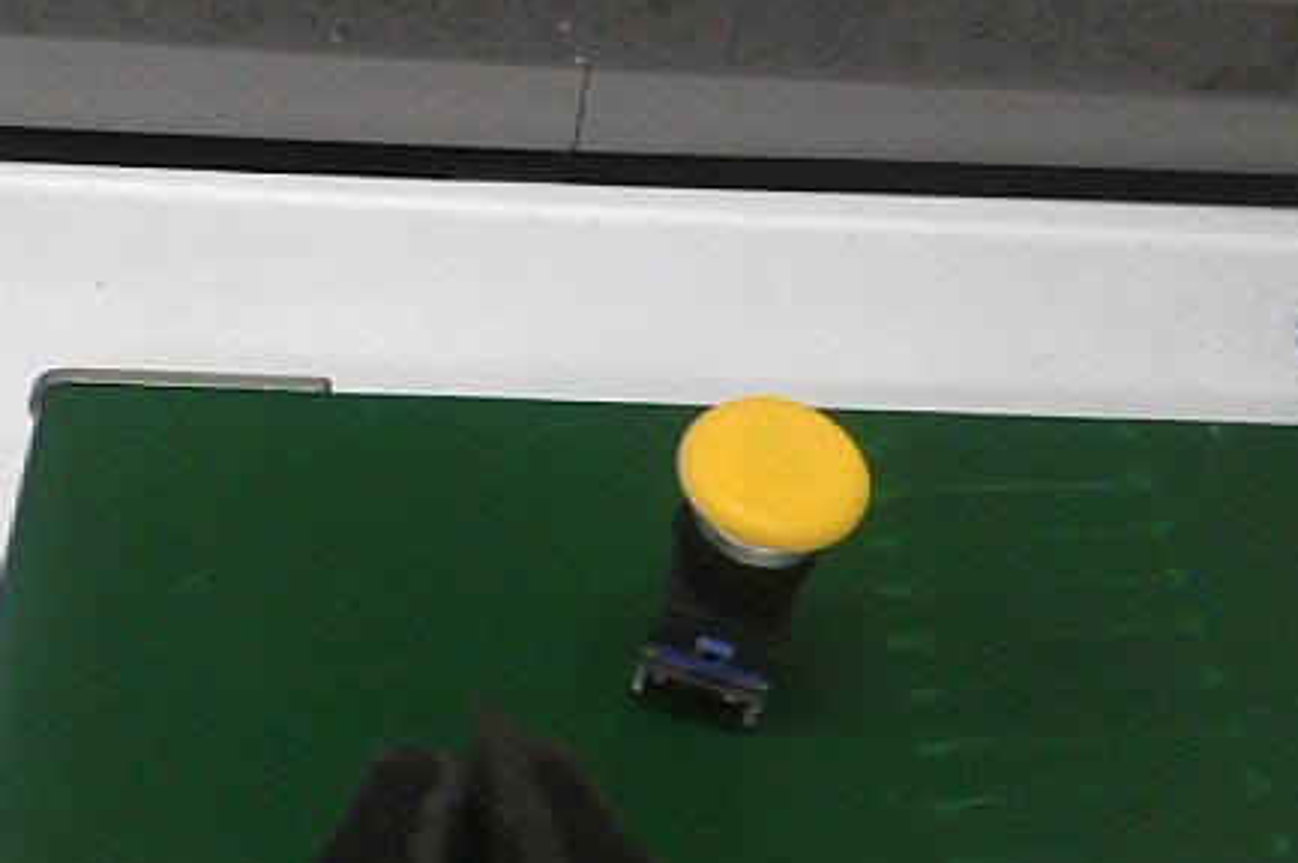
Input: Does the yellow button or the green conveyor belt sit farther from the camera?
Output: The green conveyor belt
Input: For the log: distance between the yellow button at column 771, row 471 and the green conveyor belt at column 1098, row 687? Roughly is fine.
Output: 12 centimetres
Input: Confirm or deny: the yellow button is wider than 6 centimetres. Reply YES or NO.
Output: NO
